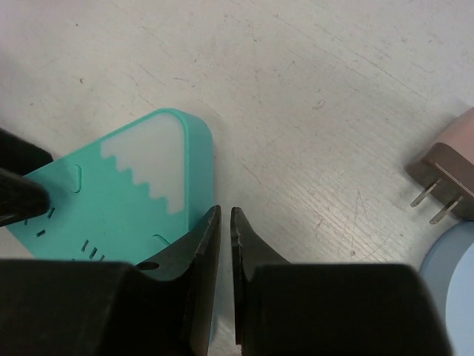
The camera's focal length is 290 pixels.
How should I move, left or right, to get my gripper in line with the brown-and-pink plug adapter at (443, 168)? Right.
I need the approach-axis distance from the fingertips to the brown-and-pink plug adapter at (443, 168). 1.0 cm.
